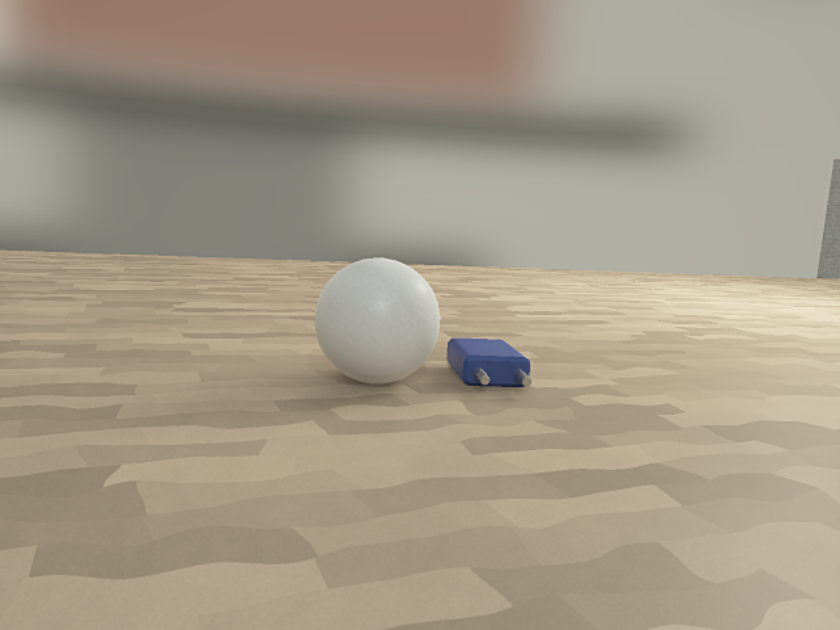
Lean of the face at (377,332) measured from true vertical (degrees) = 1°
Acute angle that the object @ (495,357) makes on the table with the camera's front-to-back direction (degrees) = 8°
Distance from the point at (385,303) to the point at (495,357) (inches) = 2.5 in
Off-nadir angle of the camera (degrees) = 82°
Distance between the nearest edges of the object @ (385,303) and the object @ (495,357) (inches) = 0.6 in
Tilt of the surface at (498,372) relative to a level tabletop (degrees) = 90°
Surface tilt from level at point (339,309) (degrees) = 75°
